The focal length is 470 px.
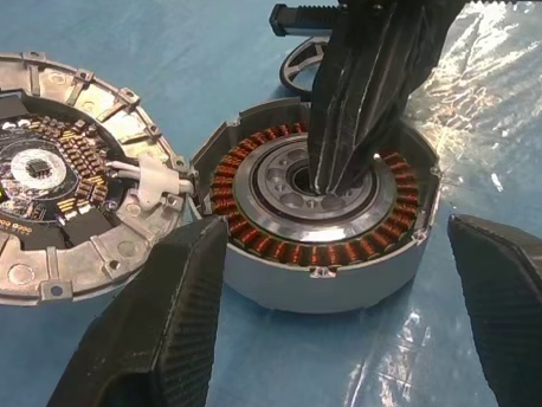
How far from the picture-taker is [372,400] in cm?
15.0

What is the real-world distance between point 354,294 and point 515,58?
0.746 feet

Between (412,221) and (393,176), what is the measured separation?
0.81 inches

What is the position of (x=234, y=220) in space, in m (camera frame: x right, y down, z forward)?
(-0.012, 0.006, 0.160)

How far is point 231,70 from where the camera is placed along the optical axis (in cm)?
30.4

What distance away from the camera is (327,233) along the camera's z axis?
15.6 centimetres

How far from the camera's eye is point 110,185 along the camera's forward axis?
0.145 meters

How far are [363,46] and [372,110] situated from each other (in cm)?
2.5

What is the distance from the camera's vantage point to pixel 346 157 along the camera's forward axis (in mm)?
160

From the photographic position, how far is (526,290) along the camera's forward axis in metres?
0.070

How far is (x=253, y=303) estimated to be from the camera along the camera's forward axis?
179 mm

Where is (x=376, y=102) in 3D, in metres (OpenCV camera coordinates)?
(0.037, -0.035, 0.156)

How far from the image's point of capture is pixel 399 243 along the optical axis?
0.505ft

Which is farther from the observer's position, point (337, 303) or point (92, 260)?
point (337, 303)

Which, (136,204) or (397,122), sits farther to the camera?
(397,122)

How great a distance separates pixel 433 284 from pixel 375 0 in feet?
0.359

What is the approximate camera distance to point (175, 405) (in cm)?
6.8

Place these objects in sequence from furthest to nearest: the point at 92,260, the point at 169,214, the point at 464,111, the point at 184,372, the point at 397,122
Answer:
1. the point at 464,111
2. the point at 397,122
3. the point at 169,214
4. the point at 92,260
5. the point at 184,372

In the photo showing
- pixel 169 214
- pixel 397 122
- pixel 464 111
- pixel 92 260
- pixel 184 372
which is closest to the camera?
pixel 184 372

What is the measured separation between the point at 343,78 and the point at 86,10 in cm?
31.4

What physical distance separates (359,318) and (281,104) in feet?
0.304

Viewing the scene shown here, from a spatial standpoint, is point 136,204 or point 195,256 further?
point 136,204

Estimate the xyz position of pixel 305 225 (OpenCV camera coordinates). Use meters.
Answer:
(0.012, 0.008, 0.159)
